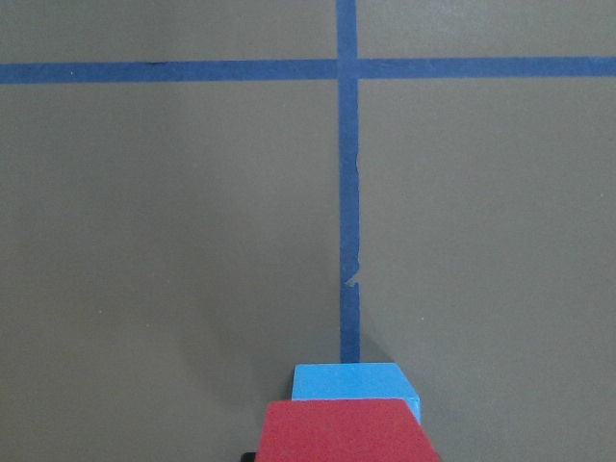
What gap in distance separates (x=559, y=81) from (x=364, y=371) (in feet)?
0.565

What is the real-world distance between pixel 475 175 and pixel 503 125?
29 mm

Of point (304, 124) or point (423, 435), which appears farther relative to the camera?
point (304, 124)

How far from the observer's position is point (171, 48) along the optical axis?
0.221 meters

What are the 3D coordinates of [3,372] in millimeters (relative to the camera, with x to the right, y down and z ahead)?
(-153, 70, 223)

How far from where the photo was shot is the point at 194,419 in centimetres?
22.3

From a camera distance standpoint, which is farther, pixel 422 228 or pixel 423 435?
pixel 422 228

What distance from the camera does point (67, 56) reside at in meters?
0.221

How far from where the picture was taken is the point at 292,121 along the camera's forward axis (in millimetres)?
222

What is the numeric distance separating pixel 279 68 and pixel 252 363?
0.147m

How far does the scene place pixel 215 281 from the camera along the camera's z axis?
0.223 m

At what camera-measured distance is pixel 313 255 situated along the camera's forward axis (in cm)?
22.3

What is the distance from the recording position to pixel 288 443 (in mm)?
132

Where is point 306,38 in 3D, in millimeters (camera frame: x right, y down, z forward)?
(-1, -97, 222)

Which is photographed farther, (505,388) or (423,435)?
(505,388)

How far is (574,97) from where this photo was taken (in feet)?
0.729

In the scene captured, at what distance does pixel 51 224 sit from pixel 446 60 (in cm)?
21.3

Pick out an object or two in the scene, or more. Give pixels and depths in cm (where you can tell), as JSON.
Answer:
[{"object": "red block", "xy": [345, 432], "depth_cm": 13.6}, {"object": "blue block", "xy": [354, 383]}]
